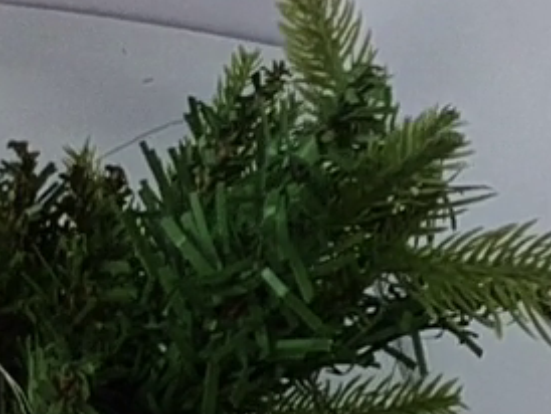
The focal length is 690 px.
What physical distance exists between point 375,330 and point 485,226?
464 mm

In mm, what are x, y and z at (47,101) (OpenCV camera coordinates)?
(-211, -101, 616)

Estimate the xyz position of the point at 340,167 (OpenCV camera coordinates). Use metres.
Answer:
(0.011, -0.007, 0.122)

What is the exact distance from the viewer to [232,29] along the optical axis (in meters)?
0.79

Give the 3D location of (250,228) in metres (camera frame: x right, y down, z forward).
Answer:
(-0.004, 0.004, 0.118)

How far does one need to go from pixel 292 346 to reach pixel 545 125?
1.507ft

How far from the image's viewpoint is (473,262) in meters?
0.12

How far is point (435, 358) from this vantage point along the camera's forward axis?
607mm

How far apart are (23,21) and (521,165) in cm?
49.7

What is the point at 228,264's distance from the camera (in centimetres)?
11.7

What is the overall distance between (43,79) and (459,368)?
0.47 metres

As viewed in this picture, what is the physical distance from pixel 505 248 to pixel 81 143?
0.54m

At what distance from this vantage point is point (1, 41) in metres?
0.63

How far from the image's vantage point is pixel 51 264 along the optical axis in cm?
16.4

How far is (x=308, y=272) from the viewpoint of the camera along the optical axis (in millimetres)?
119

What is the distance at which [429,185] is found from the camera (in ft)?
0.41

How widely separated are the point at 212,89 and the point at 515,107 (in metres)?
0.32

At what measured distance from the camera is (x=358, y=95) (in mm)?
129
